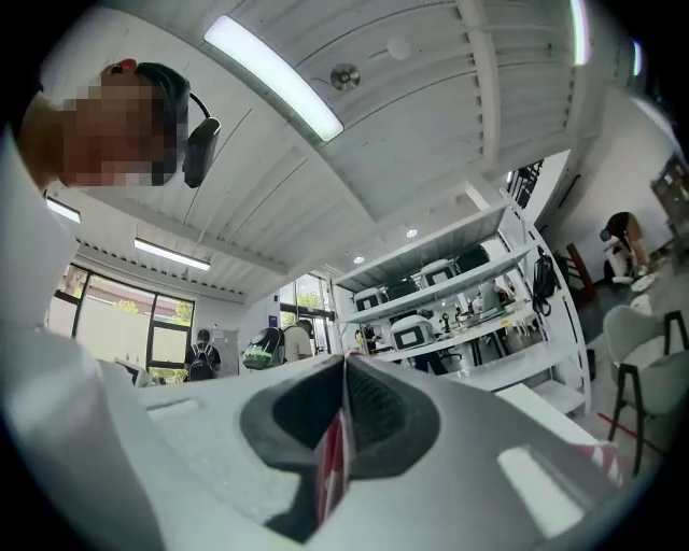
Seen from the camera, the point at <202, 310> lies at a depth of 319 cm.
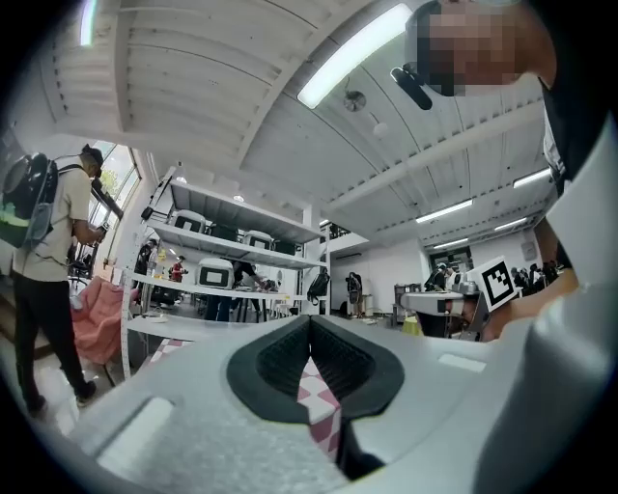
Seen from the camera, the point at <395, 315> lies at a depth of 413 cm.
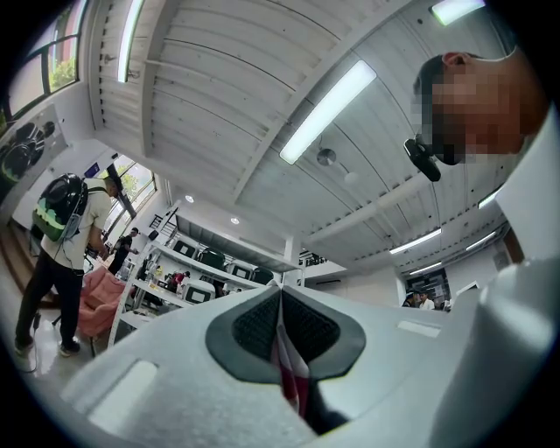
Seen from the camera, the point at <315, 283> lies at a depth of 606 cm.
